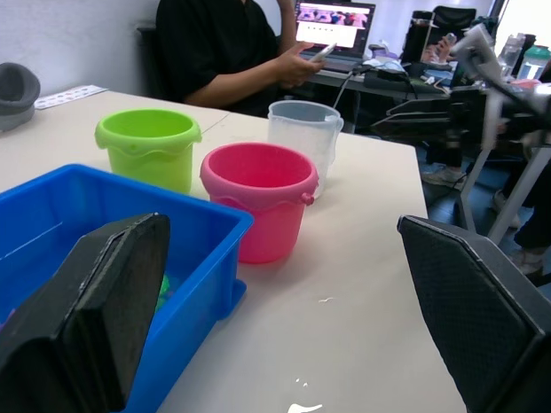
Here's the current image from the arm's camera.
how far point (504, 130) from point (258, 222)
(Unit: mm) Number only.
256

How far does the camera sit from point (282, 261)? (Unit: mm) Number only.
365

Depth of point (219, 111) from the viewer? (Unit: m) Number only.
0.817

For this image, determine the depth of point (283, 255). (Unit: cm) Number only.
34.5

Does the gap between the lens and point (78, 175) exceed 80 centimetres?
nope

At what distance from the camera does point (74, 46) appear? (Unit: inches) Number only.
33.2

